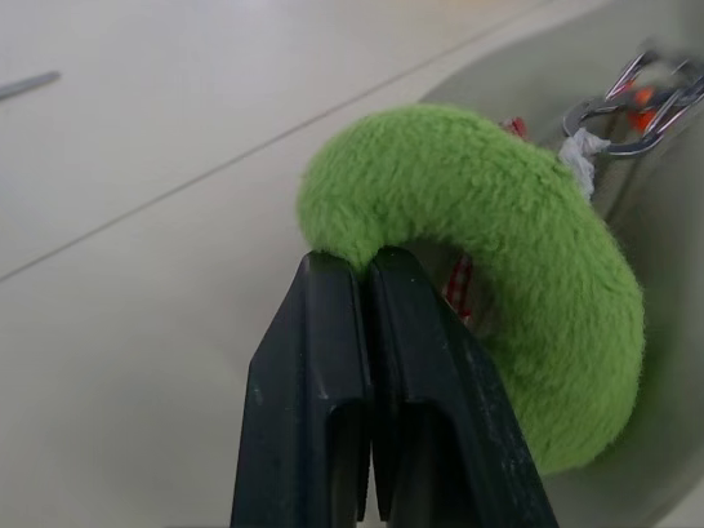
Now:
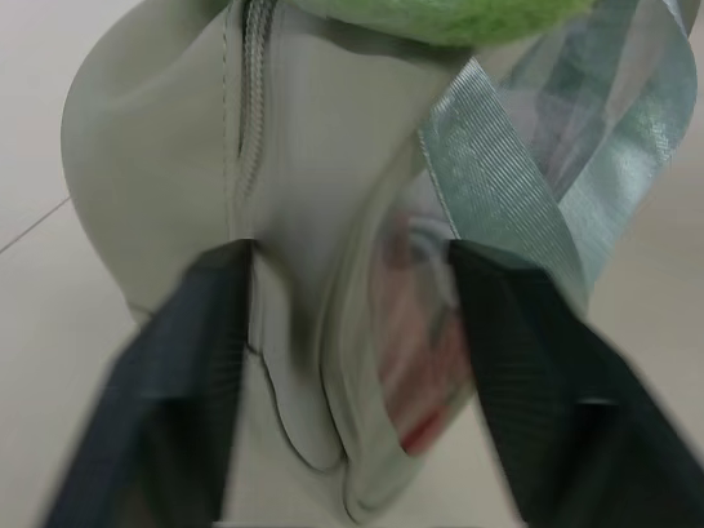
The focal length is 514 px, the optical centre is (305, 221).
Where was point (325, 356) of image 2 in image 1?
hidden
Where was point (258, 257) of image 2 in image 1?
hidden
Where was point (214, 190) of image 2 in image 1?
hidden
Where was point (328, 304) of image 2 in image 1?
hidden
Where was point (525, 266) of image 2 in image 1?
on the gripper
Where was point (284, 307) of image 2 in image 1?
hidden
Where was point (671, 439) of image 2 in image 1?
on the gripper
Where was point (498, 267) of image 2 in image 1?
on the gripper
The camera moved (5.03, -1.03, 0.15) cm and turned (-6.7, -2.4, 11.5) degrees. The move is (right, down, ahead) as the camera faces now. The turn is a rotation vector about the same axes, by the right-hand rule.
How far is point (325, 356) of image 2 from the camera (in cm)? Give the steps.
Same point in image 1: hidden, so can't triangulate
Depth by eye ~ 10.5 cm
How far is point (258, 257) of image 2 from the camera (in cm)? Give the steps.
Same point in image 1: hidden, so can't triangulate
Depth by eye ~ 10.7 cm
